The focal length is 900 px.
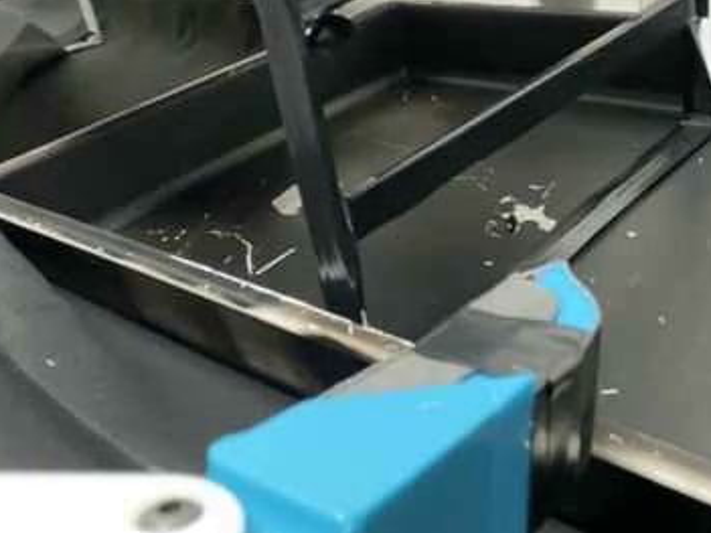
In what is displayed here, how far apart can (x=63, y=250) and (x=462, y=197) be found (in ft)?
0.533

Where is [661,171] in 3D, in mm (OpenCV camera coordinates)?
(130, -40, 373)

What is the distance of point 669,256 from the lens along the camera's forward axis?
1.056ft

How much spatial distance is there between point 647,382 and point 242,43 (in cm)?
47.5

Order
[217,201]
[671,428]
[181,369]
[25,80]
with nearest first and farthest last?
[671,428] → [181,369] → [217,201] → [25,80]

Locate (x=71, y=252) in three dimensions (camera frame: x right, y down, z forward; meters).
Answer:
(-0.101, -0.006, 0.340)

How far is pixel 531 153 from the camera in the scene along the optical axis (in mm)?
420

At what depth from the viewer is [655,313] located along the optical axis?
0.297m

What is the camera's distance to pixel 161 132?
17.51 inches

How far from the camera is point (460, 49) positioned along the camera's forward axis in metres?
0.508

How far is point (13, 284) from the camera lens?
1.100 ft

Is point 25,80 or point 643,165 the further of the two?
point 25,80

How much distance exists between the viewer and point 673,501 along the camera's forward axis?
0.182 metres

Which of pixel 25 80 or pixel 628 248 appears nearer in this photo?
pixel 628 248

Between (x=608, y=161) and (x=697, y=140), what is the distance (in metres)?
0.040

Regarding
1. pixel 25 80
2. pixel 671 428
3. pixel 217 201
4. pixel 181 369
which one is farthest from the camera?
pixel 25 80

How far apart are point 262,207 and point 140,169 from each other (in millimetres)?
63

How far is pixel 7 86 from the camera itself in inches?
24.17

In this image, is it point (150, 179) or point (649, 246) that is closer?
point (649, 246)

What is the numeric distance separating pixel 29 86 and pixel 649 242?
19.77 inches

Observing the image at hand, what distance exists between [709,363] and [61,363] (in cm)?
20.2

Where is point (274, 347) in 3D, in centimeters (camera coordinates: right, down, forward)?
(-2.4, 2.4, 27.5)

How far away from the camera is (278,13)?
0.216 meters
